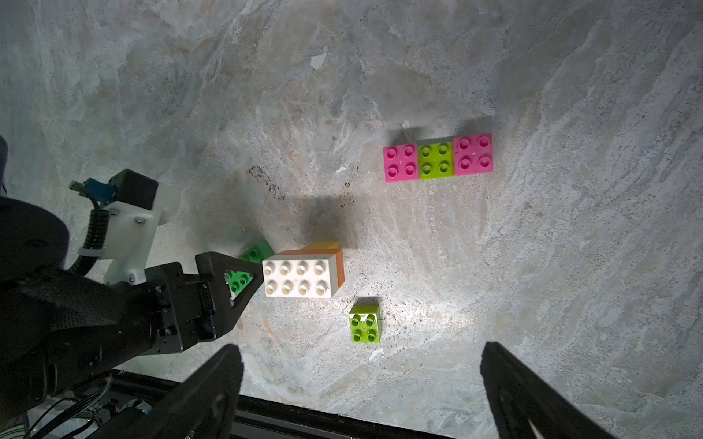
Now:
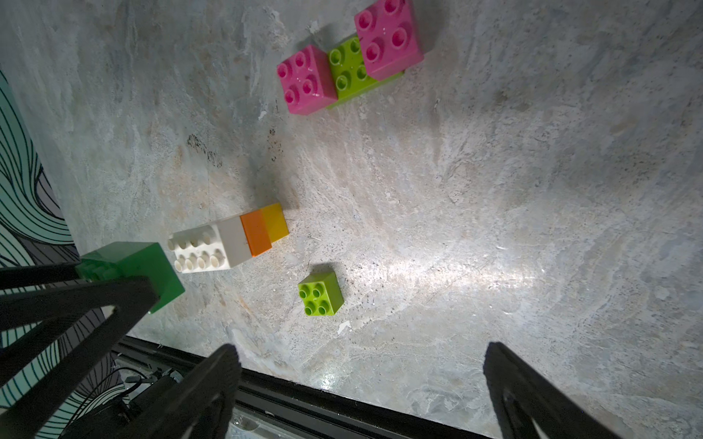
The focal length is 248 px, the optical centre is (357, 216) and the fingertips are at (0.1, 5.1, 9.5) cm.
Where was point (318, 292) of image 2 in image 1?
[372, 321]
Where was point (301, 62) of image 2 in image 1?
[410, 153]
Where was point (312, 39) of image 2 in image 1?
[402, 131]
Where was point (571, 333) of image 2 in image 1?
[552, 361]
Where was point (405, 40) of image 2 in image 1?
[488, 164]
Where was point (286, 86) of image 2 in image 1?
[389, 163]
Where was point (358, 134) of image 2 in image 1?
[424, 204]
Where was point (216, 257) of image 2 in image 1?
[322, 287]
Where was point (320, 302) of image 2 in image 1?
[369, 331]
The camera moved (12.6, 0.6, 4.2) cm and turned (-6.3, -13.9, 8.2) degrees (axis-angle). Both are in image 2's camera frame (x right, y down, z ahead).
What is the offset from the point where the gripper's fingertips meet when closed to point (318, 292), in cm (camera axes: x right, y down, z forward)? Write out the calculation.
Same point in image 1: (372, 321)
Lens distortion: small
With the camera's turn undone = (372, 321) rotated by (6.3, 13.9, -8.2) degrees = (446, 287)
Parallax in x = 446 - 318 = 128 px
Pixels from centre = 446 - 357 = 89 px
Depth = (focal length * move right - pixels from centre * move ahead) / parallax = (248 * 12.6 - 89 * 4.2) / 128 = (3124.8 - 373.8) / 128 = 2751 / 128 = 21.5 cm
Right of the camera ~ -3.4 cm
Down from the camera ~ 6.2 cm
From the fingertips = (right, down, depth) - fingertips = (-3.4, 6.2, 21.5) - (0.1, 5.1, 9.5) = (-3.5, 1.1, 12.0) cm
Is that point where the fingertips would close? no
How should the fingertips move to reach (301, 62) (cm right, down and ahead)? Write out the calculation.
Same point in image 1: (410, 153)
Lens distortion: small
With the camera's turn undone = (410, 153) rotated by (6.3, 13.9, -8.2) degrees = (468, 104)
Parallax in x = 468 - 301 = 167 px
Pixels from centre = 468 - 357 = 111 px
Depth = (focal length * move right - pixels from centre * move ahead) / parallax = (248 * 12.6 - 111 * 4.2) / 167 = (3124.8 - 466.2) / 167 = 2658.6 / 167 = 15.9 cm
Right of the camera ~ -3.6 cm
Down from the camera ~ -9.2 cm
From the fingertips = (right, down, depth) - fingertips = (-3.6, -9.2, 15.9) - (0.1, 5.1, 9.5) = (-3.7, -14.3, 6.4) cm
Is that point where the fingertips would close? no
